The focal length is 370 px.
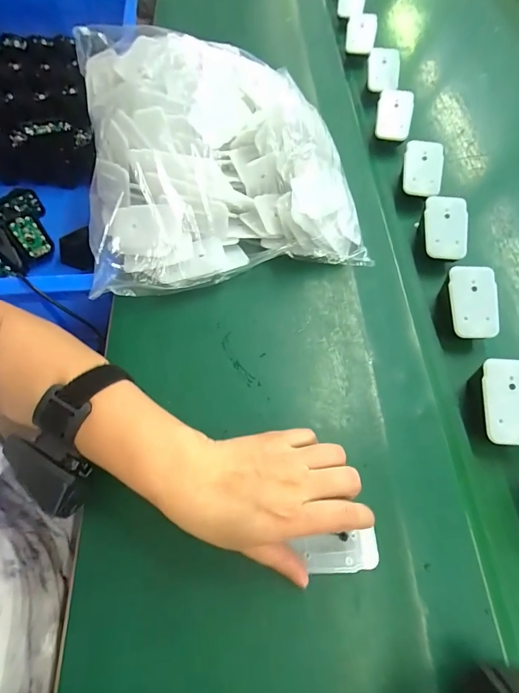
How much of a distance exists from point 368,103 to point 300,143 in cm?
27.5

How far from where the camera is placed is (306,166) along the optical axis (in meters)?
0.35

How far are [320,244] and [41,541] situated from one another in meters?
0.39

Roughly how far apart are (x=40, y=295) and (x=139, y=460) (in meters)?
0.21

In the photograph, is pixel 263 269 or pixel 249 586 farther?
pixel 263 269

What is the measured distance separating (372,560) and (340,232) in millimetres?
290

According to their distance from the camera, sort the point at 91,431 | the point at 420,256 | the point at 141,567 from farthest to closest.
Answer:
the point at 420,256 → the point at 141,567 → the point at 91,431

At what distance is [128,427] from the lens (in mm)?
249

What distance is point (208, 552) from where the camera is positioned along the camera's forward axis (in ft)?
0.96

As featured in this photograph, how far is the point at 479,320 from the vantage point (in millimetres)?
343

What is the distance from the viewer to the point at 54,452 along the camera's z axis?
26.1cm

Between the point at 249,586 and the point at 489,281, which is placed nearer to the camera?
the point at 249,586

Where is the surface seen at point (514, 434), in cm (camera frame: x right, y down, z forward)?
(20.7, 7.1, 29.9)

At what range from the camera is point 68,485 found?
0.25 m

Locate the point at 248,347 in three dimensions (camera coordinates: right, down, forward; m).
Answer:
(-0.010, 0.001, 0.350)

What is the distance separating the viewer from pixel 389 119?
457 mm

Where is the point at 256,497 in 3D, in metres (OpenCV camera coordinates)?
(-0.002, 0.095, 0.234)

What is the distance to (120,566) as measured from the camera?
0.28 m

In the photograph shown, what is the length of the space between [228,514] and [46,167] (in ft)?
1.95

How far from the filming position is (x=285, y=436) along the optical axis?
26.9 cm

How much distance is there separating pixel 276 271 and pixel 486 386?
0.22m

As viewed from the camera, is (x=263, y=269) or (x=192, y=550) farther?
(x=263, y=269)

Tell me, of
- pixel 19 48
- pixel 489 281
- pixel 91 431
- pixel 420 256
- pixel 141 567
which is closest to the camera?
pixel 91 431
